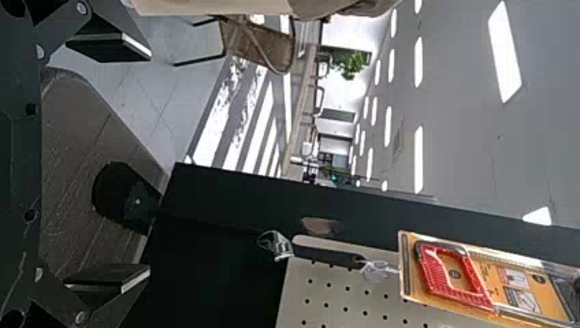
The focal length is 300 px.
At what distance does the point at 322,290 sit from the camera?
1.473 ft

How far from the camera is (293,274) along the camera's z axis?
459 millimetres

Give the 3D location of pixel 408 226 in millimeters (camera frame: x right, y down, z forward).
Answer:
(199, 107, 497)

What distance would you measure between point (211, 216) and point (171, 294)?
0.133m

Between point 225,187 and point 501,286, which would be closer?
point 501,286

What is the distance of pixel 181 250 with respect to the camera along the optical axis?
0.484 metres

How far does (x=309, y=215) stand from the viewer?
1.667 feet

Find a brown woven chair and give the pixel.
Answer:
[256,51]

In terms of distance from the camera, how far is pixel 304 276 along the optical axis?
0.458 metres

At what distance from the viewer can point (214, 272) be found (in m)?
0.473

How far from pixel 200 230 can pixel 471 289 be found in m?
0.398

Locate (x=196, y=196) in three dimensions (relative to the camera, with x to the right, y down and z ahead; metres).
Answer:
(-0.166, 0.059, 0.523)

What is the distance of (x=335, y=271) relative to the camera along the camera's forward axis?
18.19 inches

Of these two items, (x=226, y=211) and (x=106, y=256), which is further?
(x=226, y=211)

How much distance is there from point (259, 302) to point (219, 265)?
86 millimetres

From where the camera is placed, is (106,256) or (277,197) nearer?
(106,256)

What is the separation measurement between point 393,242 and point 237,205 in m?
0.268

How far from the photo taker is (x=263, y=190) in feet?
1.744
